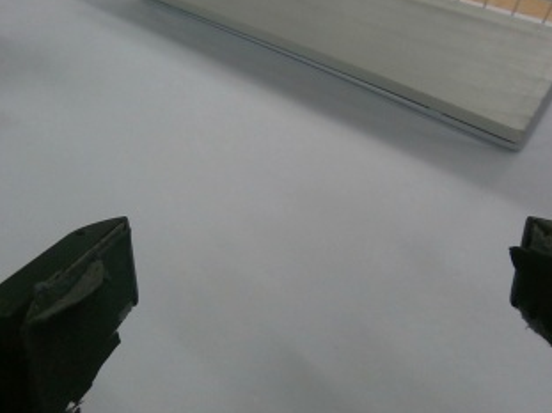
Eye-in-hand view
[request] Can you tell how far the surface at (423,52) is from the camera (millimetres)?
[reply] 295 millimetres from the camera.
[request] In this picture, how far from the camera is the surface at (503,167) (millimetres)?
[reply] Looks like 234 millimetres.
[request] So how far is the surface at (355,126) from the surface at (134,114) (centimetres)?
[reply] Just about 16.2 centimetres.
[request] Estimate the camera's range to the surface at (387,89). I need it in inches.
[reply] Roughly 10.9 inches.
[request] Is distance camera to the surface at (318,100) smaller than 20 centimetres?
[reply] No.
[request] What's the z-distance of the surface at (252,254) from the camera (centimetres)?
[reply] I'd estimate 20.5 centimetres.
